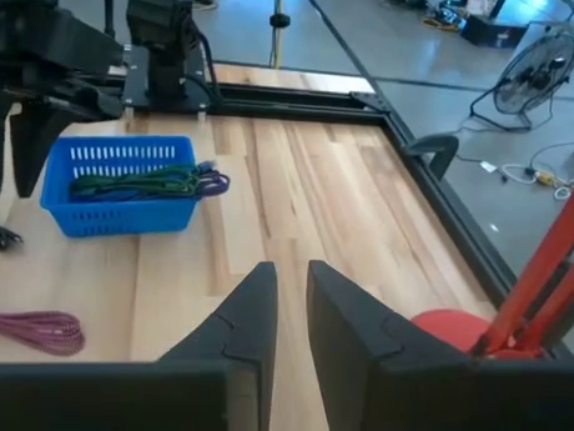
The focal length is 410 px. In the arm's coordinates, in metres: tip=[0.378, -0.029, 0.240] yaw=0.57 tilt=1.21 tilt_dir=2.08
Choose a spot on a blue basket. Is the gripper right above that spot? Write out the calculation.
Blue basket: pixel (121, 186)
Going straight down, the gripper lands: below the image
Offset right in the image ~ -0.120 m
Offset up in the image ~ 0.255 m
Image right, in the arm's axes = (cos(yaw), sin(yaw)) = (cos(0.57), sin(0.57)) = (0.842, 0.540)
Image up, in the arm's axes = (-sin(yaw), cos(yaw)) = (-0.540, 0.842)
Move = offset right * image right + offset up * image up = -0.120 * (0.842, 0.540) + 0.255 * (-0.540, 0.842) = (-0.239, 0.150) m
Goal = tip + move = (0.378, -0.029) + (-0.239, 0.150) = (0.139, 0.121) m
Distance to move = sqrt((-0.239)**2 + 0.150**2) = 0.282 m
Lined up (within 0.02 m)? 0.282 >= 0.02, so no
